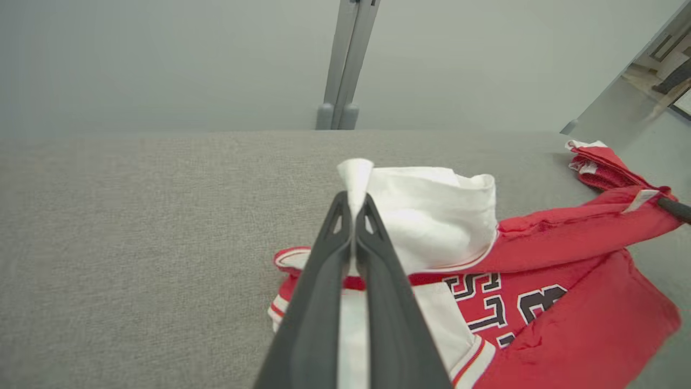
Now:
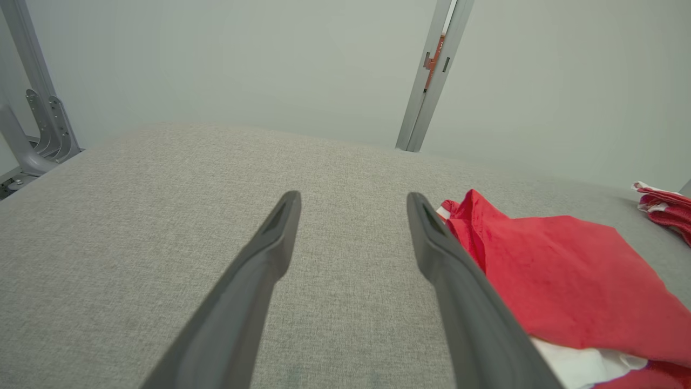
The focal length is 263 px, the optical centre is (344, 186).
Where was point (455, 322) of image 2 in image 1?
on the gripper
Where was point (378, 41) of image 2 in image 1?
out of view
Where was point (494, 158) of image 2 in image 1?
[428, 102]
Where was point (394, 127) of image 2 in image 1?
[319, 80]
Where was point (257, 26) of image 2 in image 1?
out of view
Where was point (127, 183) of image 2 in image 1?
out of view
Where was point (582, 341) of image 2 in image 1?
out of view
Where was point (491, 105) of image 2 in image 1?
[427, 44]
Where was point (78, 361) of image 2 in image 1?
out of view
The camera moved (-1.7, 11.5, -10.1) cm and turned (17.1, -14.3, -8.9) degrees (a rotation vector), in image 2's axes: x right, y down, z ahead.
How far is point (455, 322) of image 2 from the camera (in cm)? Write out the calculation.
In image 1: it moves with the camera, so can't triangulate
Depth ~ 6.4 cm
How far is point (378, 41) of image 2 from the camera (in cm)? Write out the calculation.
In image 1: out of view, so can't triangulate
Depth ~ 62.3 cm
